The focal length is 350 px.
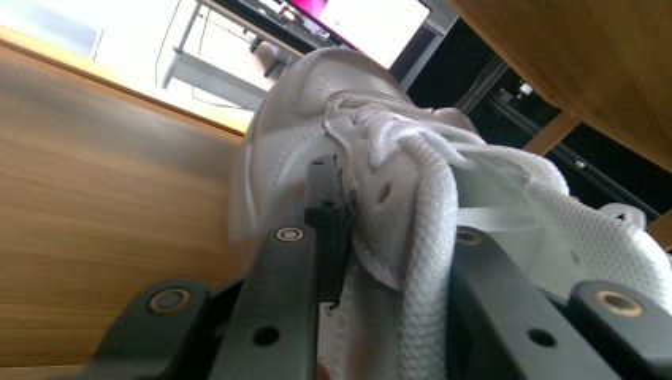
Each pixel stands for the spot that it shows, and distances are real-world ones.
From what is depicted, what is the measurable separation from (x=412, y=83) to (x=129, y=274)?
5.246 feet

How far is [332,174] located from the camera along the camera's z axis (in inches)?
3.87

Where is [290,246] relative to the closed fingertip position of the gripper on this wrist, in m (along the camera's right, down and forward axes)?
(-0.014, 0.016, -0.037)

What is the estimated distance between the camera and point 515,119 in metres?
1.288

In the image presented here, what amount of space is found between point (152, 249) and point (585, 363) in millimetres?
160

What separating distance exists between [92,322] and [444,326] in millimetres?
120

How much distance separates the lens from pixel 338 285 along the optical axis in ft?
0.274

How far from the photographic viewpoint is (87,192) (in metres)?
0.157

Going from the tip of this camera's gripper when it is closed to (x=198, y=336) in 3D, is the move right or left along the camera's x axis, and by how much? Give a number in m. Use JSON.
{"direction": "left", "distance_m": 0.026}

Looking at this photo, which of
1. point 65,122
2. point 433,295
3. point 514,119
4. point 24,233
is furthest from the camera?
point 514,119

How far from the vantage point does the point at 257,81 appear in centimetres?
184.0

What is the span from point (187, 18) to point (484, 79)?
1264 mm

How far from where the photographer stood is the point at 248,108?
1.840 meters

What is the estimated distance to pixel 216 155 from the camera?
0.240 meters

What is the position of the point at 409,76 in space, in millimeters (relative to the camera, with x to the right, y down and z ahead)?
(342, -529, 1598)

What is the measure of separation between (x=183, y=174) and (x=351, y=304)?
0.518 ft

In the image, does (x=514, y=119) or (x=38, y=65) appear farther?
(x=514, y=119)

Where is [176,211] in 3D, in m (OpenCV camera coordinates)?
(-0.084, 0.011, 0.181)

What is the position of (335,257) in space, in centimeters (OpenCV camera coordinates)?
(0.0, 1.6, 8.2)

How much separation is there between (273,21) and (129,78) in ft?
2.914

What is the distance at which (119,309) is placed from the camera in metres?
0.127

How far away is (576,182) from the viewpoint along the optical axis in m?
1.080

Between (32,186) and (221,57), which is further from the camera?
(221,57)

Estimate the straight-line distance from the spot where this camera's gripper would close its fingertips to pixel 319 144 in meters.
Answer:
0.028

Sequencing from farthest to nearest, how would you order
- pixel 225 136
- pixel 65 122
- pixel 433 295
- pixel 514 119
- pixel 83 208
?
pixel 514 119
pixel 225 136
pixel 65 122
pixel 83 208
pixel 433 295

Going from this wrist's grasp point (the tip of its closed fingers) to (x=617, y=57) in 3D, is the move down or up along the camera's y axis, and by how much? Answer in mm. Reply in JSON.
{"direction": "up", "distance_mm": 56}

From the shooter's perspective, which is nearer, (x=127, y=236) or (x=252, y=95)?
(x=127, y=236)
